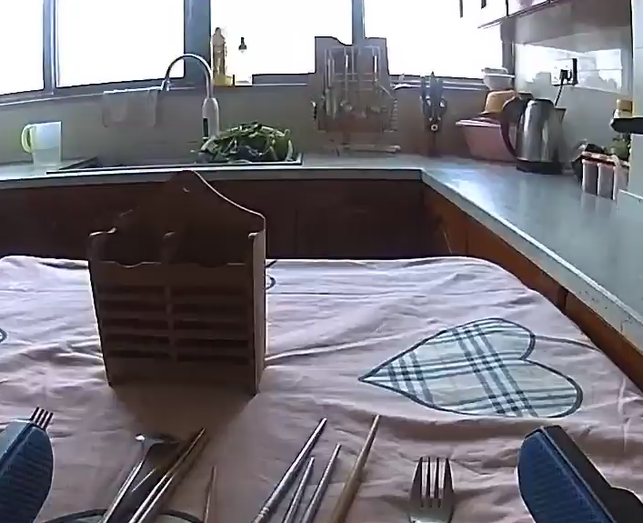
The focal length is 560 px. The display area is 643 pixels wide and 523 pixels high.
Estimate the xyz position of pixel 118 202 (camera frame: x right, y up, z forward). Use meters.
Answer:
(-0.591, 0.174, 1.562)

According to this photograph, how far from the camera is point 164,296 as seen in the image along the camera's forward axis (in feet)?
1.488

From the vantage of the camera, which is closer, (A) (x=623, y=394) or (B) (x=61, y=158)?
(A) (x=623, y=394)

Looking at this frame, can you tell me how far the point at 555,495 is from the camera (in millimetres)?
92

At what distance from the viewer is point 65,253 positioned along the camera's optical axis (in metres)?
1.595

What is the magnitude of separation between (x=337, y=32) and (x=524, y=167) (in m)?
1.013

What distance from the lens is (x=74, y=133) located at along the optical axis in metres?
2.025

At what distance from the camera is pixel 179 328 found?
0.462m

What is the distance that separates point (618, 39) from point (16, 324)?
5.211ft

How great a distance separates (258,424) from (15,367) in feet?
0.836

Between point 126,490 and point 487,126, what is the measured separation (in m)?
1.713

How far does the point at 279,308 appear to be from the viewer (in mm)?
662

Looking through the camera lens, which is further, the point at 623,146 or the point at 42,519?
the point at 623,146

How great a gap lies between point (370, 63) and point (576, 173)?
2.648 feet

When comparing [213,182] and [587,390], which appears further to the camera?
[213,182]

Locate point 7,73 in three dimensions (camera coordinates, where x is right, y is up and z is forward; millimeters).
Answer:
(-1393, 853, 2129)

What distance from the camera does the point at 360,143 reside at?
1.919 m

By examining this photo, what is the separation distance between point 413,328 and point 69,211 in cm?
129.9

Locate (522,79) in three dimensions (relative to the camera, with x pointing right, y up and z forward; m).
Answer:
(0.821, 0.731, 2.086)

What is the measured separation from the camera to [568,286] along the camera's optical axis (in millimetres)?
648

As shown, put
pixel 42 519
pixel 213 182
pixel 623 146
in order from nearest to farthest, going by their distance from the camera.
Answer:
1. pixel 42 519
2. pixel 623 146
3. pixel 213 182

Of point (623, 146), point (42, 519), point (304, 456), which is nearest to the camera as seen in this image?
point (42, 519)

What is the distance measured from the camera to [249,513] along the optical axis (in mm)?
320
